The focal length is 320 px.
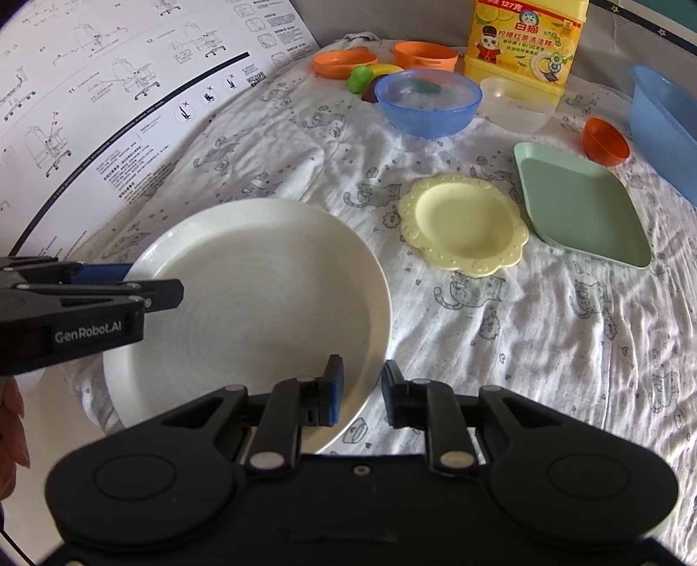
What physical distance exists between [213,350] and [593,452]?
18.1 cm

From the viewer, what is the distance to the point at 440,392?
0.087 m

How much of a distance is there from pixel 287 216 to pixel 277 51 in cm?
47.3

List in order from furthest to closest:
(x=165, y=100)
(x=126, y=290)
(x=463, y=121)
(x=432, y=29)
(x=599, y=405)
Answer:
1. (x=432, y=29)
2. (x=165, y=100)
3. (x=463, y=121)
4. (x=599, y=405)
5. (x=126, y=290)

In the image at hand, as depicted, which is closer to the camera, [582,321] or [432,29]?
[582,321]

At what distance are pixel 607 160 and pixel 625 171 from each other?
0.053 meters

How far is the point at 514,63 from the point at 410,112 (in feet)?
0.739

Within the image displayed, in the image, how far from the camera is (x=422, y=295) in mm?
200

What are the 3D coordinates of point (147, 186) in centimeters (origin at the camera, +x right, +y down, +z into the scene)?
(-25.6, -12.1, 31.5)

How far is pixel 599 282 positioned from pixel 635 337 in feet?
0.178

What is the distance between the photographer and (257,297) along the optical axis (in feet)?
0.609

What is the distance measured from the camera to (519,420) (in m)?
0.071

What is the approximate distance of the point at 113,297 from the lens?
11.7 cm

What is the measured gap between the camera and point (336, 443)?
0.149 meters

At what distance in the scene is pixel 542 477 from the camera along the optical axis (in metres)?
0.045

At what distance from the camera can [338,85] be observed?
0.361 meters

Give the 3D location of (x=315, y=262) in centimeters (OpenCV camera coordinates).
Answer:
(-2.7, -1.5, 19.0)

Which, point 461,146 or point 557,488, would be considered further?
point 461,146

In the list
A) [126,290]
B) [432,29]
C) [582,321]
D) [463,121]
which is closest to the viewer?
[126,290]

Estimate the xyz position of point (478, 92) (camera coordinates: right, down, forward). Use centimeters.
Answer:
(11.4, -18.9, 25.8)

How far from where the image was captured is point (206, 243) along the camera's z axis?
20.0 centimetres

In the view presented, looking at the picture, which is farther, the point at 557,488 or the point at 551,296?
the point at 551,296

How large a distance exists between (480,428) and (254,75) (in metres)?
0.552
